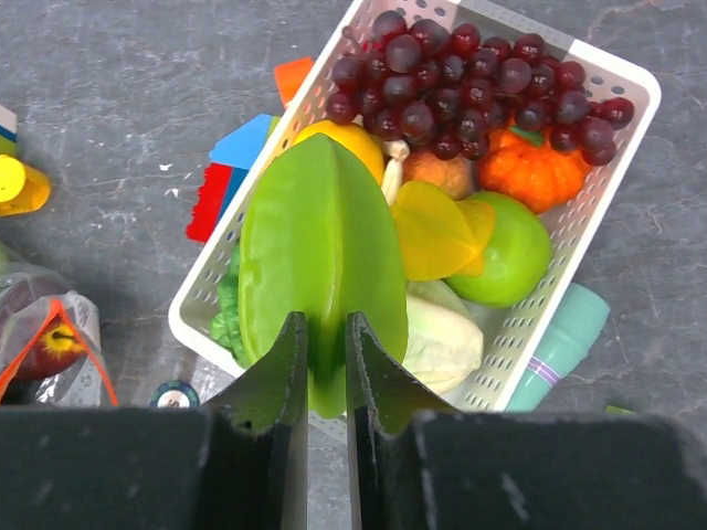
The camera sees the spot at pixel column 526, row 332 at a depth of 299 mm.
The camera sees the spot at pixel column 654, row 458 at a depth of 33 mm.
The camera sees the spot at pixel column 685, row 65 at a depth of 398 mm.
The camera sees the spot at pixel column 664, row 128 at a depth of 390 mm.
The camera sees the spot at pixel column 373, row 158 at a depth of 306 mm.
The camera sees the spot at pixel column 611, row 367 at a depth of 363 mm.
